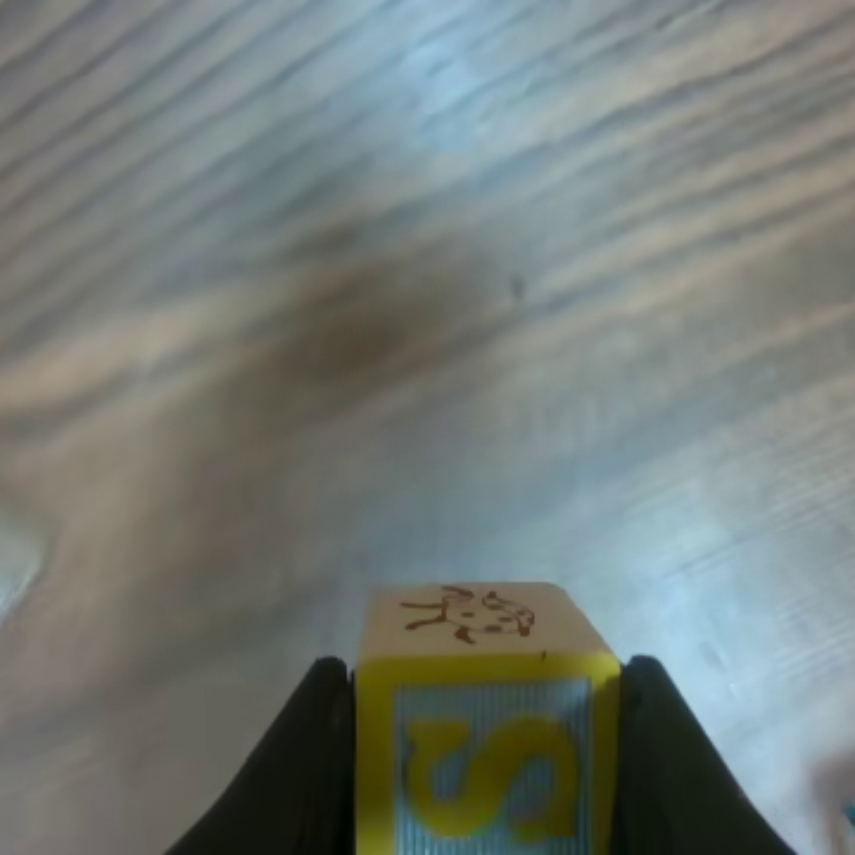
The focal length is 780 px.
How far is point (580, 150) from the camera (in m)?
0.16
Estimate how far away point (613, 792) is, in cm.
8.3
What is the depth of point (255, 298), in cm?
16.5
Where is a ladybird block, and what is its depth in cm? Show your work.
Position in the image: (488, 663)
Endpoints: (357, 719), (616, 719)
Apparent size = 616 - 357 = 259 px
Physical size ≈ 2.8 cm
Distance = focal length · physical size / apparent size = 780 · 2.8 / 259 = 8.4 cm
